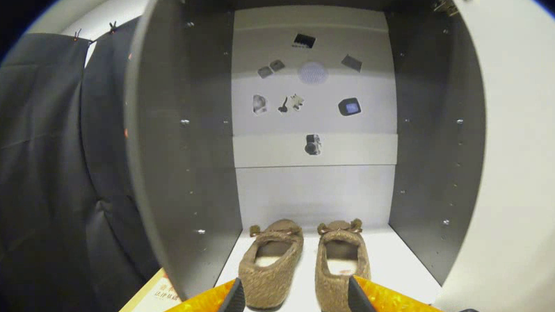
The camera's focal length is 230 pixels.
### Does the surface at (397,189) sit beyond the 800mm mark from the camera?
No.

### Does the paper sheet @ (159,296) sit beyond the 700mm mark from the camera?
No.

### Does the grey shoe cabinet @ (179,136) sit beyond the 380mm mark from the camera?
No.

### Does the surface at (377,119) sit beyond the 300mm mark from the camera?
Yes.

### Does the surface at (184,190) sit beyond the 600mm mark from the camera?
No.

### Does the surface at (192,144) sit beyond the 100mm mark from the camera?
Yes.

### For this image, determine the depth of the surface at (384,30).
404mm.

